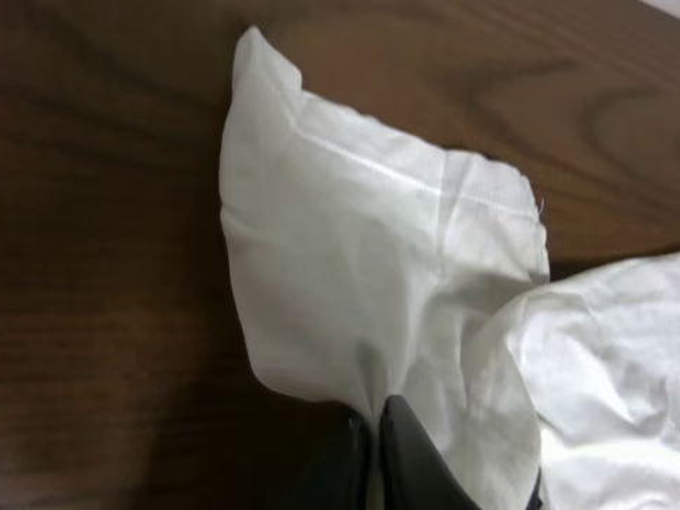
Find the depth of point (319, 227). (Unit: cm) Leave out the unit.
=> 18.6
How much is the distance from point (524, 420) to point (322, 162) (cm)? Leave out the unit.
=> 14.8
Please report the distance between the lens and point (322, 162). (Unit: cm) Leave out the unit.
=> 19.0
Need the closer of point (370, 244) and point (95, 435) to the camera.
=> point (95, 435)
